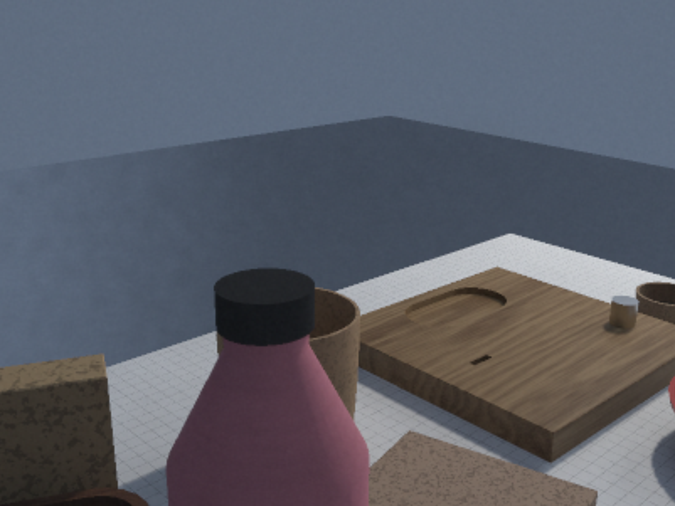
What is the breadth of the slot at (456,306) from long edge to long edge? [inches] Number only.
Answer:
2
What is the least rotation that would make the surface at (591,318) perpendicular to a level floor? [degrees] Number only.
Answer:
90
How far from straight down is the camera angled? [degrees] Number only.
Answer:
71
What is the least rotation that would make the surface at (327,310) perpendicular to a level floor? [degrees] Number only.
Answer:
1
